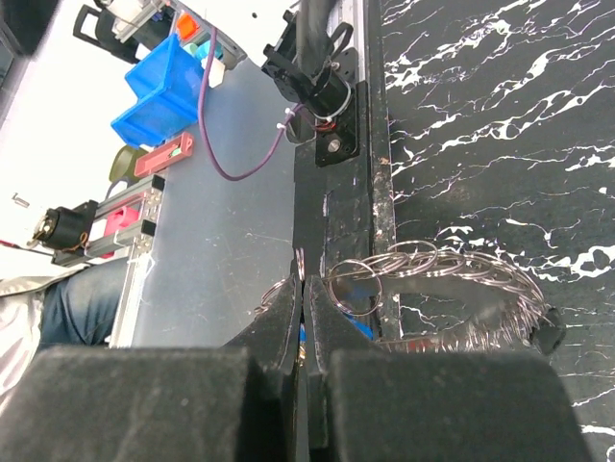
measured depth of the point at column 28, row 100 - 2.140 m
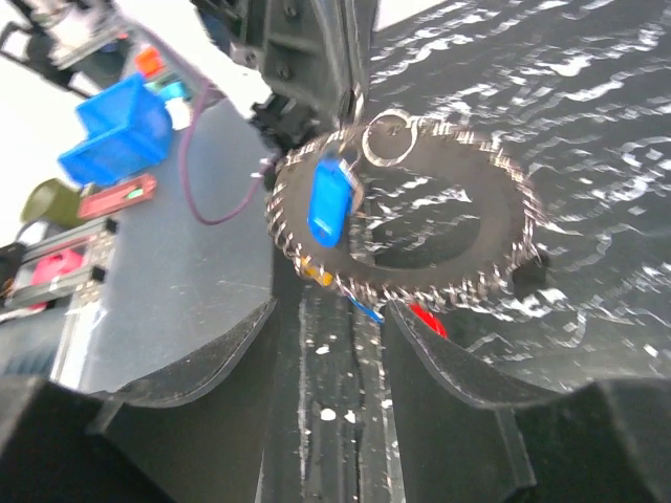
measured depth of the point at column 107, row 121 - 0.909 m
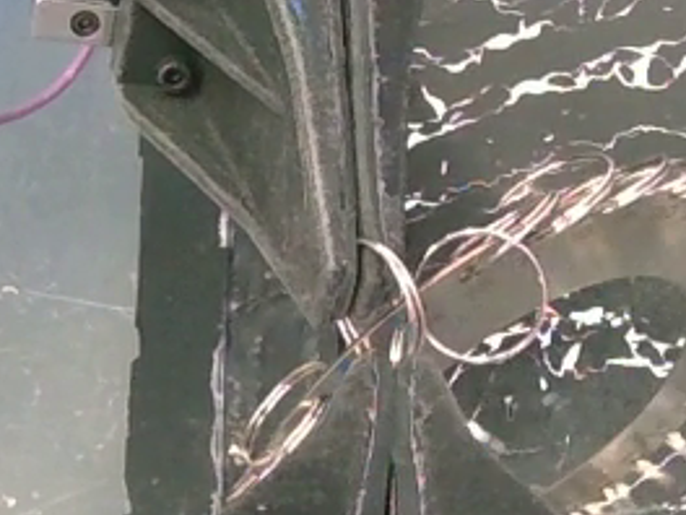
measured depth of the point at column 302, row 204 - 0.170 m
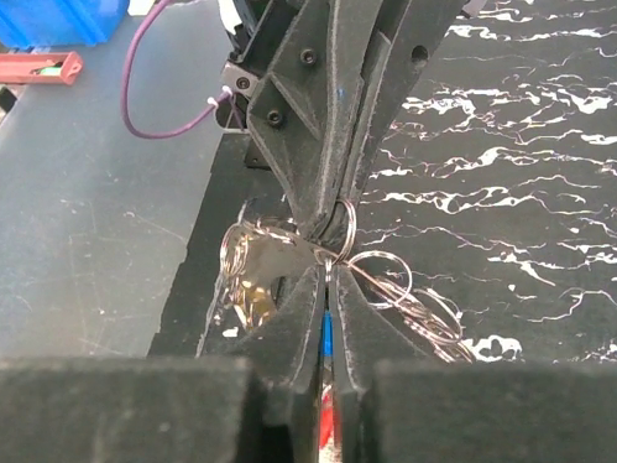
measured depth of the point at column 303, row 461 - 0.062 m
